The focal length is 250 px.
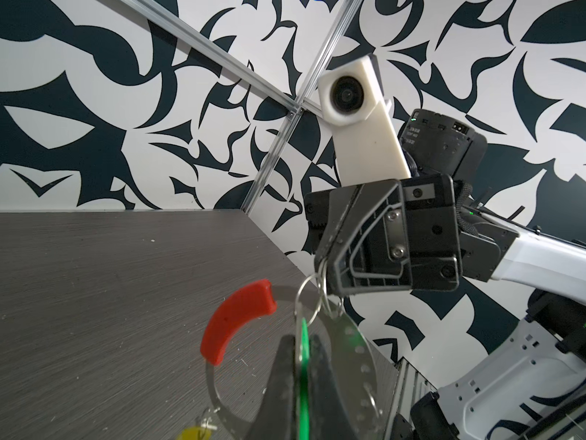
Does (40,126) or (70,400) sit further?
(40,126)

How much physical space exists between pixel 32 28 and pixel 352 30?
78.4 centimetres

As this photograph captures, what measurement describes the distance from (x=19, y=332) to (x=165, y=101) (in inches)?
18.16

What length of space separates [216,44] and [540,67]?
2.525 feet

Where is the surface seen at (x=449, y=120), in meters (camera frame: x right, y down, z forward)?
(0.131, -0.077, 0.199)

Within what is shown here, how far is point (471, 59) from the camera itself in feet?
2.04

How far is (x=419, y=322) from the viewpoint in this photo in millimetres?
713

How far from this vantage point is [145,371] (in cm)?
36.8

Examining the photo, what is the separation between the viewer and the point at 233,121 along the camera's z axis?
2.430ft

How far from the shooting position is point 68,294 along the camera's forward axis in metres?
0.40

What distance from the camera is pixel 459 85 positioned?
639 millimetres

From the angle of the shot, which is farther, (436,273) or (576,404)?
(576,404)

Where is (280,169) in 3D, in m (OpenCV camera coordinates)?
(-0.045, -0.182, 0.944)

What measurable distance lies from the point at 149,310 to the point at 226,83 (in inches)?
21.12

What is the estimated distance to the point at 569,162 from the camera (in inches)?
21.20

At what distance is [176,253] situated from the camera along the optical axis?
592 millimetres

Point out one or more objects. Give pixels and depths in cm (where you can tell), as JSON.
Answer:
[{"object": "green key", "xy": [305, 362], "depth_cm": 8.1}, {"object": "keyring", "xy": [211, 384]}, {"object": "small silver ring", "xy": [297, 301]}]

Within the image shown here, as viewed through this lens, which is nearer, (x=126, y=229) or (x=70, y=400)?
(x=70, y=400)
